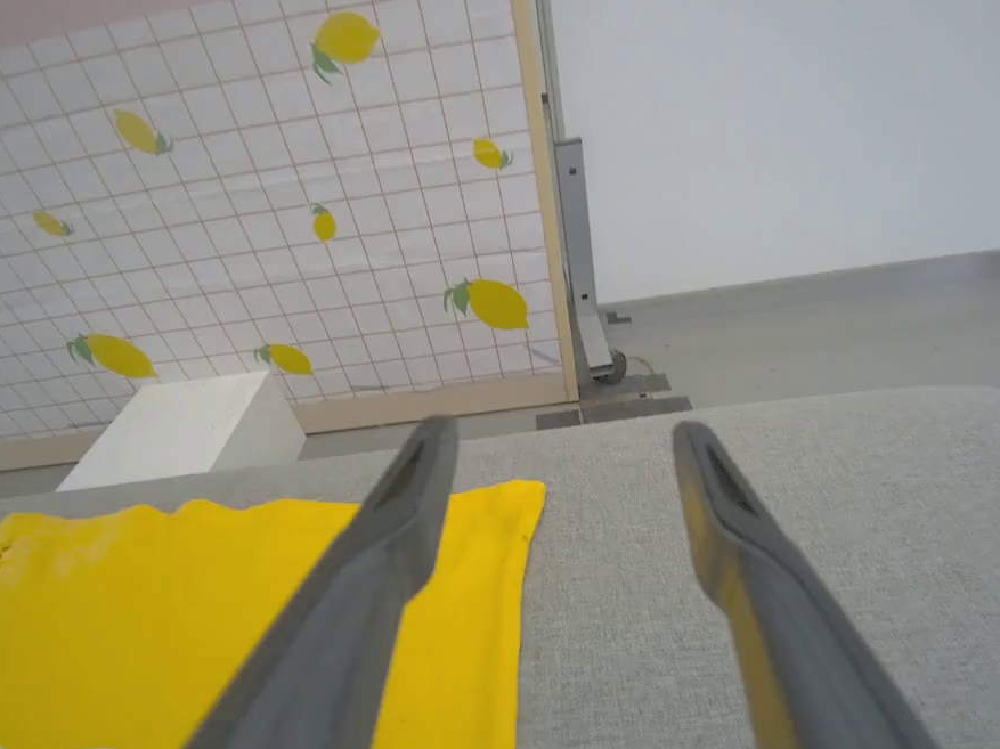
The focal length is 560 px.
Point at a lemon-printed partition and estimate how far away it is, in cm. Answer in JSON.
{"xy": [189, 201], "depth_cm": 72.1}
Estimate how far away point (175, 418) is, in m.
0.814
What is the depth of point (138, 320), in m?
0.823
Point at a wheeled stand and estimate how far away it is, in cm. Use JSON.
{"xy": [580, 259], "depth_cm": 97.3}
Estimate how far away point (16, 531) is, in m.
0.342
